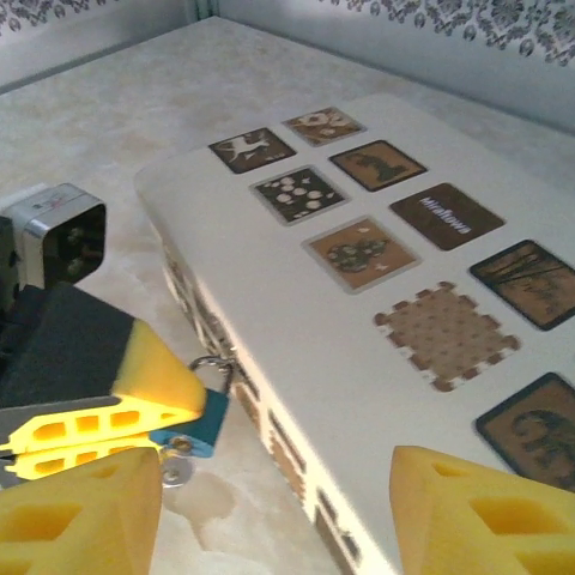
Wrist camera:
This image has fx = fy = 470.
Is the key at (171, 473) closest to the right or left edge of the photo? Answer in JSON. -> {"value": "left"}
To tow the key at (171, 473) toward the nearer side edge of the picture, do you pull it right? Answer in JSON. -> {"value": "no"}
